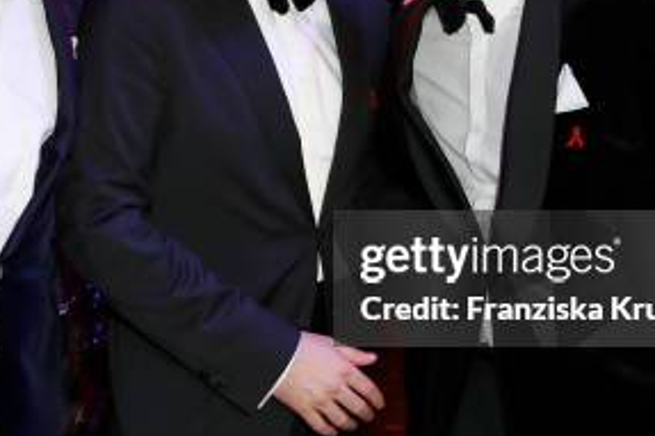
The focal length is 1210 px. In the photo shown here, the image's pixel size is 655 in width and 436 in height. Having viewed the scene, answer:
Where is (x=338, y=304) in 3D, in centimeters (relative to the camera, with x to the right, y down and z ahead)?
(2, 14, 194)

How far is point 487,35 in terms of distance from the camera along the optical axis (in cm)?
194

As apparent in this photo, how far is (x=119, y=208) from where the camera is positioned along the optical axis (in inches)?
69.3

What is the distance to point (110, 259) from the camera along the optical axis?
174cm

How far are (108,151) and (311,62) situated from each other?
378 millimetres

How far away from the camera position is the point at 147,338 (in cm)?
188

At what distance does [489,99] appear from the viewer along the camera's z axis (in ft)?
6.31

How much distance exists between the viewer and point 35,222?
1.84m

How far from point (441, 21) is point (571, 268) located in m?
0.43

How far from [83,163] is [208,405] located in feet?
1.38

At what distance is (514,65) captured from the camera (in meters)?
1.83

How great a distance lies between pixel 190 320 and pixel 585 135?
2.09 feet

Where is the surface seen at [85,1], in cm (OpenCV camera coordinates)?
(-38, -34, 188)

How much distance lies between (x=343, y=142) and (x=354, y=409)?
0.41 metres

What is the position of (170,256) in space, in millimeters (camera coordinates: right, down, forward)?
(-227, 56, 1749)

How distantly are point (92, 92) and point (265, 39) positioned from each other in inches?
11.3

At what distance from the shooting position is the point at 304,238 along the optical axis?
1872 millimetres

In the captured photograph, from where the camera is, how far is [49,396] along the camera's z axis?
1.92 metres
